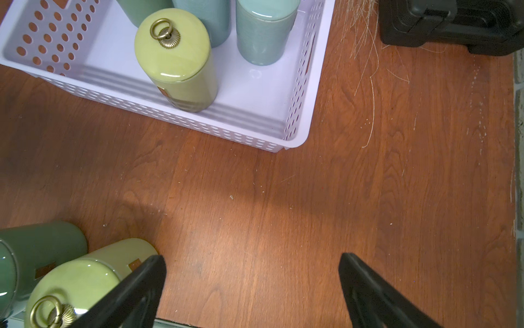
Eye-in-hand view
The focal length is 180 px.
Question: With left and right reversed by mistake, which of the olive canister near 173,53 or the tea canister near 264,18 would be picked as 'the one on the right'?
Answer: the olive canister

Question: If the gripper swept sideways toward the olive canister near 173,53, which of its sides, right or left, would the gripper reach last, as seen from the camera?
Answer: left

